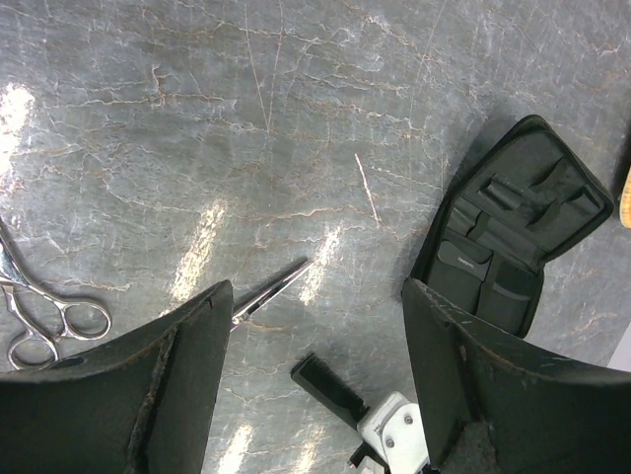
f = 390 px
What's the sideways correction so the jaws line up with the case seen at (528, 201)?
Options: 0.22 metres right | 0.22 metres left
0.22 metres right

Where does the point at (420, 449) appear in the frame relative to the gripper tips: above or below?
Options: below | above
below

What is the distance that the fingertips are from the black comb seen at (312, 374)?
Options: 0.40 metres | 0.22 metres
0.22 metres

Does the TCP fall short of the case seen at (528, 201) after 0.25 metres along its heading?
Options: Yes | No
No

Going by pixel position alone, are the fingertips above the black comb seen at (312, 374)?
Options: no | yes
yes

